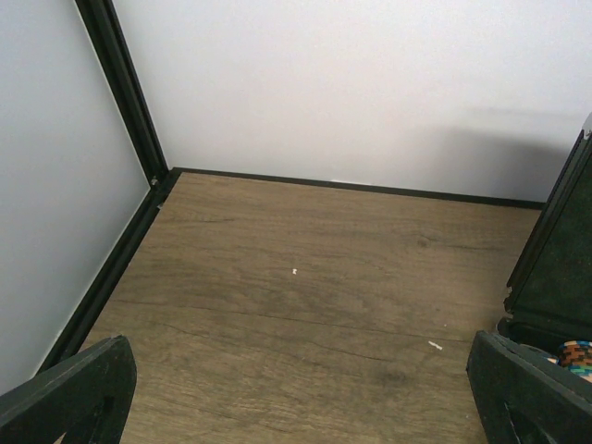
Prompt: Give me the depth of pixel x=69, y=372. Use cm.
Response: Depth: 7.1cm.

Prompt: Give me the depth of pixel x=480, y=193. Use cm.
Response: Depth: 56.8cm.

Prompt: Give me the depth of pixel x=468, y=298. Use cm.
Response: Depth: 43.0cm.

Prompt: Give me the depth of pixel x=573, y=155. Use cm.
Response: Depth: 31.2cm.

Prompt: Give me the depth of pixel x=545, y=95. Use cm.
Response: Depth: 44.8cm.

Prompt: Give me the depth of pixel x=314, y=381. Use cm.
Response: Depth: 36.5cm.

